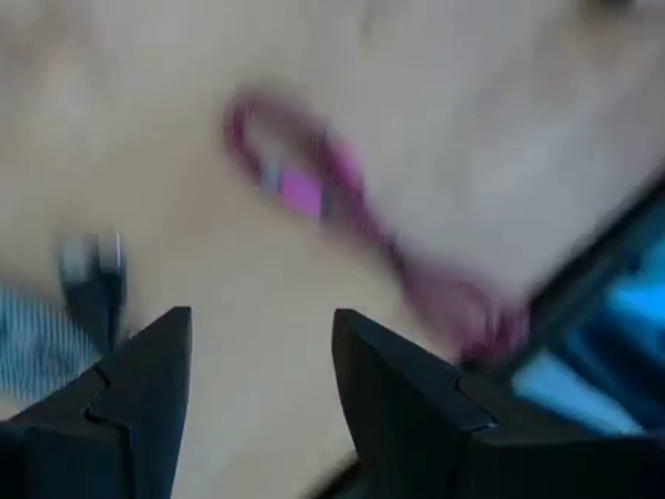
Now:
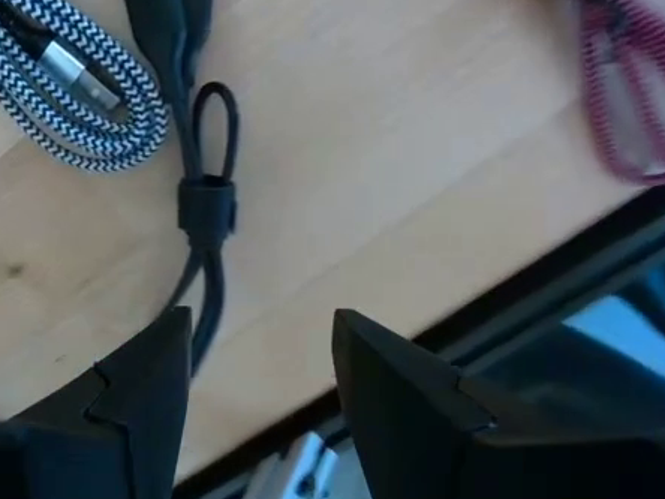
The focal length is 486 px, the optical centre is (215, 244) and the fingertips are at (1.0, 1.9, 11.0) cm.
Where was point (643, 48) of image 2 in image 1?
[419, 281]
